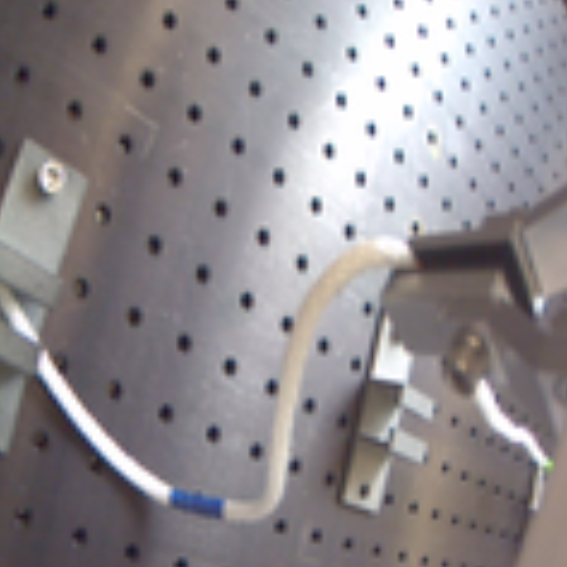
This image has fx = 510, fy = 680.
Relative to the camera, the fixture located at (382,434) sits at a depth of 10.5 inches.
In terms of distance to the camera, between pixel (189,530) and pixel (16,497) the larger belongs to pixel (189,530).
Of pixel (271,343) and pixel (117,300), the camera is closer to pixel (117,300).
Pixel (50,146) lies at roughly 7.3 inches from the camera.
The depth of pixel (415,103) is 12.1 inches.
Relative to the camera, pixel (50,439) sits at a depth of 7.3 inches.
Pixel (415,103) and the fixture located at (382,434) are 6.2 inches apart.
Straight-line distance, pixel (189,530) to pixel (271,343): 3.1 inches.
